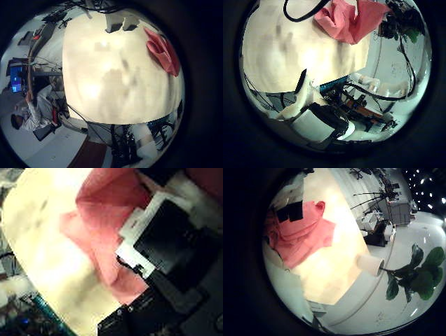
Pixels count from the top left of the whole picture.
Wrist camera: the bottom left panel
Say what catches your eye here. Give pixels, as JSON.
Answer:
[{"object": "cloth", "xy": [98, 226]}]

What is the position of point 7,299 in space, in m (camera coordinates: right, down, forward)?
(-0.343, 0.164, 0.193)

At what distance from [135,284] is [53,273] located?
0.260 metres

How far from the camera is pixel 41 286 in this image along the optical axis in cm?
30.1

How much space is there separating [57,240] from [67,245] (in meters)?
0.043

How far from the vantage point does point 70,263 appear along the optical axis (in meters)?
0.286

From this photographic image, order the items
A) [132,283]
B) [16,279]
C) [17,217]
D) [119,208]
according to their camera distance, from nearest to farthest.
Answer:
[119,208] < [132,283] < [16,279] < [17,217]

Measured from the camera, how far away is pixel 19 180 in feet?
0.919

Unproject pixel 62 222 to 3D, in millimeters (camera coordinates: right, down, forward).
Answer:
(-103, -65, 194)

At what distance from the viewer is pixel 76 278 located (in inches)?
11.36

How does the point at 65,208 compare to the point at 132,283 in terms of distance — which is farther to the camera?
the point at 65,208

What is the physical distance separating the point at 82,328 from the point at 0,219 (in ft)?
2.210

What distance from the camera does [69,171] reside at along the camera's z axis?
0.870ft

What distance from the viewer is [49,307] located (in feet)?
1.159

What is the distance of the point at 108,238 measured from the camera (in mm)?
195

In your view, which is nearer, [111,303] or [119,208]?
[119,208]

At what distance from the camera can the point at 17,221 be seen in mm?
292

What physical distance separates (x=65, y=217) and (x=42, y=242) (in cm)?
17.0
